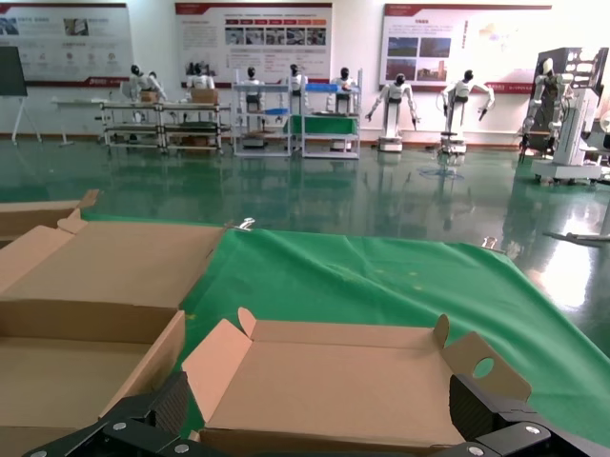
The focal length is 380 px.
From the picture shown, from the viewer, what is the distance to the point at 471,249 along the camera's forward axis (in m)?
0.757

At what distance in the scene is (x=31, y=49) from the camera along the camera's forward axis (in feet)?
19.642

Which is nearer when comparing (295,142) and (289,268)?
(289,268)

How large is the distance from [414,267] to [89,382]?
53.1 centimetres

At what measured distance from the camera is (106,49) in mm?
5930

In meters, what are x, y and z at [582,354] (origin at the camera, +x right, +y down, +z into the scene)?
(0.344, 0.156, 0.460)

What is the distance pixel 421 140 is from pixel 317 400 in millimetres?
5967

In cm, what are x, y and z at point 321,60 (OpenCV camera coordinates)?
(22.9, -262.9, 576.0)

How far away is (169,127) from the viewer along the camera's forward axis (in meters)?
5.569

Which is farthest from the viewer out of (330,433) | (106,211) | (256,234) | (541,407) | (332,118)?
(332,118)

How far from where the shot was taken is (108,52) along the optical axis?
5.943 meters

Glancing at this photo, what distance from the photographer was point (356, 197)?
3.556 m

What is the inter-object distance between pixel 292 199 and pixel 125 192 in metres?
1.598

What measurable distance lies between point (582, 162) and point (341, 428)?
4.807 meters

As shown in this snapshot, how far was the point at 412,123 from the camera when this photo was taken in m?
5.738

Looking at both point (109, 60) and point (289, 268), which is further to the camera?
point (109, 60)

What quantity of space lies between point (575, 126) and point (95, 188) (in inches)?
195.02

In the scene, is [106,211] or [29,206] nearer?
[29,206]

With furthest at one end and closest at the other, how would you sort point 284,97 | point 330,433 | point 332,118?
point 284,97, point 332,118, point 330,433

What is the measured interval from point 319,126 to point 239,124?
1.324 meters

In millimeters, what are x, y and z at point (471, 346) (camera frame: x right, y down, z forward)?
(176, 125, 398)

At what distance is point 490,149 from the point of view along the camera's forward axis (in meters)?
5.857

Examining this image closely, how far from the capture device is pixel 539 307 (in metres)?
0.563
